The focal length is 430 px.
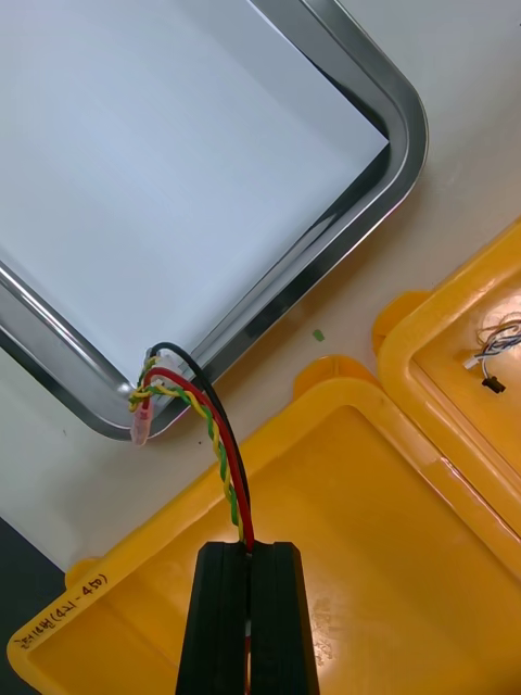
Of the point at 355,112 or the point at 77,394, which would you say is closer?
the point at 355,112

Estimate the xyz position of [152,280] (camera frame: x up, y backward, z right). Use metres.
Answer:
(0.041, -0.267, -0.061)

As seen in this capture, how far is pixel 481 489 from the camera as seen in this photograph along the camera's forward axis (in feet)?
0.702

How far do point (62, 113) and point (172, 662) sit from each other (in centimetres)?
41.6

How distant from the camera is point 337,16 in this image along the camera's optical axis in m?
0.194

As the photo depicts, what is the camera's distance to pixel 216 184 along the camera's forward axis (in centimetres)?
24.7

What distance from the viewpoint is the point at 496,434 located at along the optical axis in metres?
0.272

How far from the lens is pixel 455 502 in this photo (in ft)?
0.713

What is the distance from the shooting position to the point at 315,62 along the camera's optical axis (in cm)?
22.1

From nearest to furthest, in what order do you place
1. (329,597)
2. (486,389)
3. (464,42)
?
(464,42) → (486,389) → (329,597)

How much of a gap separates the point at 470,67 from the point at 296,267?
137 mm

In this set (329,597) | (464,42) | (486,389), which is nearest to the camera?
(464,42)

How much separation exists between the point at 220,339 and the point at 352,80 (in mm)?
151

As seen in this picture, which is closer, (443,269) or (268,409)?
(443,269)

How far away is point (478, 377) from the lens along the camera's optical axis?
26.3 centimetres

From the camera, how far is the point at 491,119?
227mm

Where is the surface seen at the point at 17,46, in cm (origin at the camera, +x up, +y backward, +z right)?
(17.0, -24.0, -13.2)

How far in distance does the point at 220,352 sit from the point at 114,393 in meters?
0.083

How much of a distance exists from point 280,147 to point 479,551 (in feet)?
0.970

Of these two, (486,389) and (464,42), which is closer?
(464,42)

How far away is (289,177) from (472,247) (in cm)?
11.3

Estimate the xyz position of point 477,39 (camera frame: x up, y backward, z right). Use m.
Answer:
(0.158, -0.218, 0.116)

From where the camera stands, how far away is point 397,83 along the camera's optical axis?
0.652 feet
